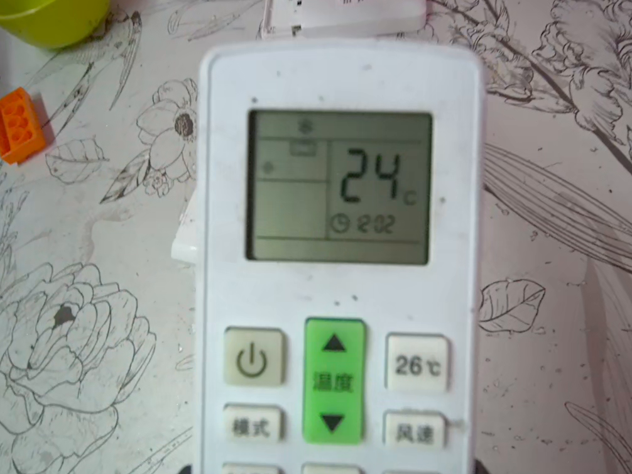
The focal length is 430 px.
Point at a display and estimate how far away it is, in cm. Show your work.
Location: (338, 168)
Opposite edges: (248, 185), (429, 189)
Apparent size = sqrt((429 - 248)**2 + (189 - 185)**2) = 181 px
Actual size ~ 3.4 cm
Distance from the camera = focal length * actual size / apparent size = 430 * 3.4 / 181 = 8.1 cm
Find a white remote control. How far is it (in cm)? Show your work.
Location: (343, 129)
Opposite edges: (197, 335), (476, 340)
Apparent size = sqrt((476 - 197)**2 + (340 - 335)**2) = 279 px
Actual size ~ 5.3 cm
Distance from the camera = focal length * actual size / apparent size = 430 * 5.3 / 279 = 8.2 cm
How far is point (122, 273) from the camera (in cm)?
28.7
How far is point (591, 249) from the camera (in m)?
0.240
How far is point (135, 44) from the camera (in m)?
0.379
